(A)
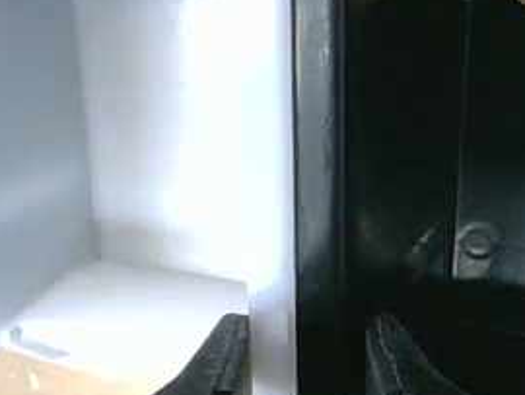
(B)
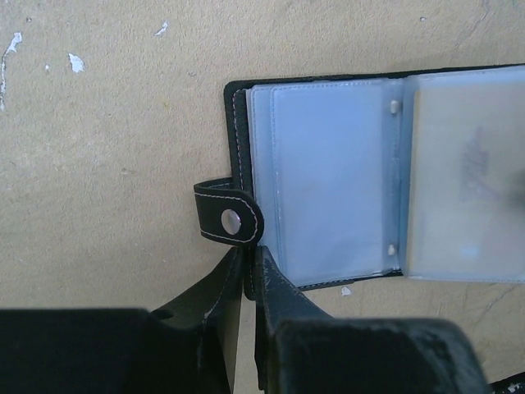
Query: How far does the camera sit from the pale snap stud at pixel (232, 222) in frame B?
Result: Approx. 4.7 inches.
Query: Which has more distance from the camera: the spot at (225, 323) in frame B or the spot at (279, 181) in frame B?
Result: The spot at (279, 181) in frame B.
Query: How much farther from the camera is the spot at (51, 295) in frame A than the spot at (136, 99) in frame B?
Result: 4.3 inches.
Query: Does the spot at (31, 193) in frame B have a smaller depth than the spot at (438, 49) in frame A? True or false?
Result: True.
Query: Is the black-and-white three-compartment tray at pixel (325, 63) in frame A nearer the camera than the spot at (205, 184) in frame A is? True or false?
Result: True.
